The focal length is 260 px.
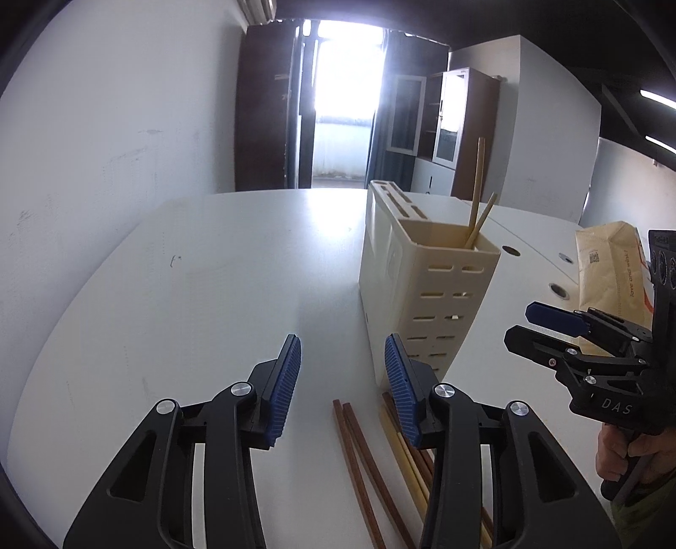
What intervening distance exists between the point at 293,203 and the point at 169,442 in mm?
689

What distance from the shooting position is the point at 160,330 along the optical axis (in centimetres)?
27.3

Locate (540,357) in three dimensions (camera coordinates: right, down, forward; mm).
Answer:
(108, 43, 105)

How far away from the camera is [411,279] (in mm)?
160

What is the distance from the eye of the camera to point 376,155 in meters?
2.662

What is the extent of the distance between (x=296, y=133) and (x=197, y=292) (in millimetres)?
2661

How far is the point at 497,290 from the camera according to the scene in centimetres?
41.0

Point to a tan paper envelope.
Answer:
(609,270)

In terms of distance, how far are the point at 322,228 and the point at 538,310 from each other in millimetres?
461

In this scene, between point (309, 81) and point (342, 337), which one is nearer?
point (342, 337)

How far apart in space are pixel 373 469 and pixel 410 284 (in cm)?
15.9

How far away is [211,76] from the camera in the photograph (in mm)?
947

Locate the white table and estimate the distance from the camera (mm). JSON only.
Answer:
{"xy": [211, 296], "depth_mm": 339}

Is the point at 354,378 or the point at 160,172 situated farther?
the point at 160,172

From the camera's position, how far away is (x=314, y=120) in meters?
2.468

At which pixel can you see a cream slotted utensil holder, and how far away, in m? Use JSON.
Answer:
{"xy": [427, 296], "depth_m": 0.166}

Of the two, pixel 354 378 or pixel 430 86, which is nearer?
pixel 354 378

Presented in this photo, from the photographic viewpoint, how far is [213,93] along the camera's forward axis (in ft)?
3.464

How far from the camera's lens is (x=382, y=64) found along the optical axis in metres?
2.030

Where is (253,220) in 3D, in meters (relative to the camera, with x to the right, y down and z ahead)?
(-0.204, -0.136, 0.570)
